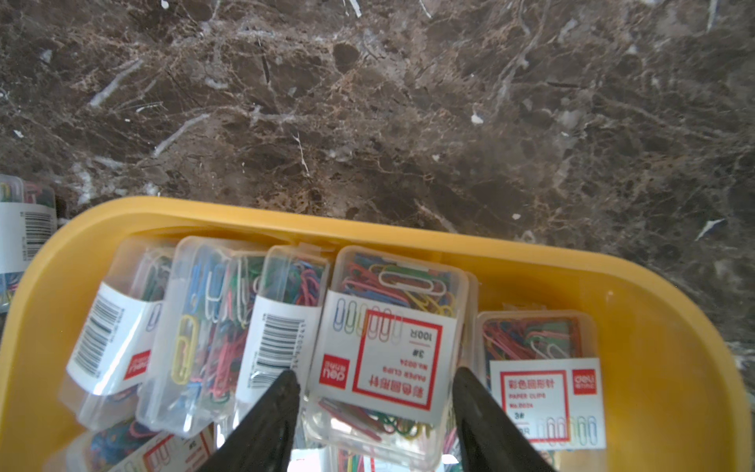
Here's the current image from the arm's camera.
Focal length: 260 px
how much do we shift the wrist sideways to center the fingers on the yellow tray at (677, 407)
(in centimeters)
Estimate: 10.0 cm right.
